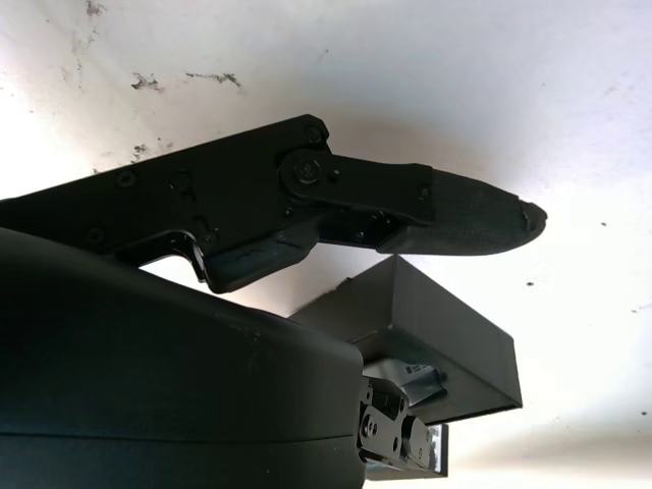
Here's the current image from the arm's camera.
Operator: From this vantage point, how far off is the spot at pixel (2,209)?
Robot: 6.4 cm
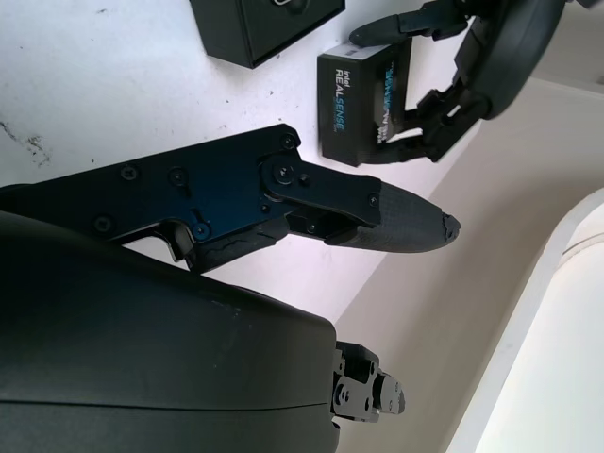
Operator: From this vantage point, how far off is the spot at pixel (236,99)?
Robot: 26.4 cm
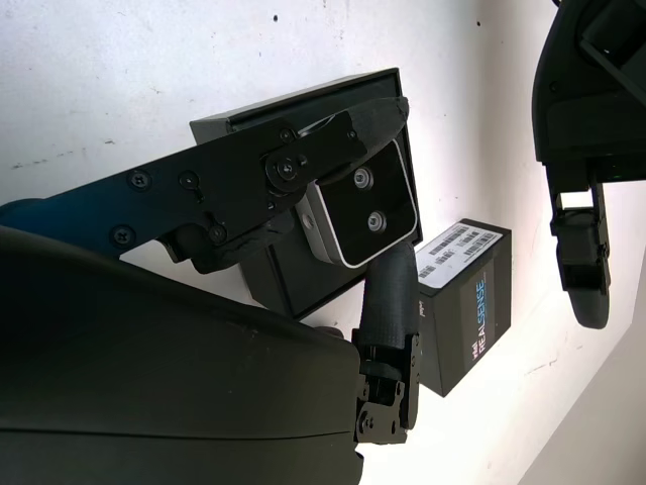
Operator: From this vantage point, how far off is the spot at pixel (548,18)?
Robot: 28.1 cm
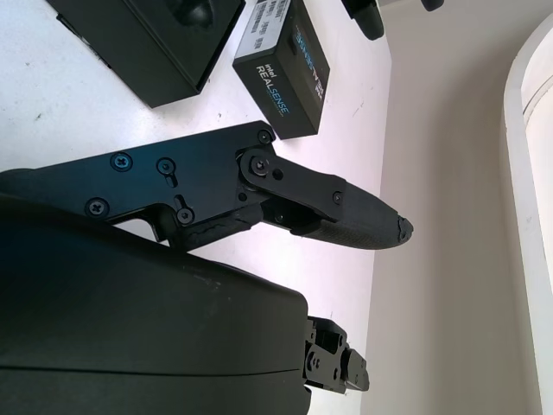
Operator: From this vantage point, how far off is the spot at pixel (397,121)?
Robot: 73.7 cm
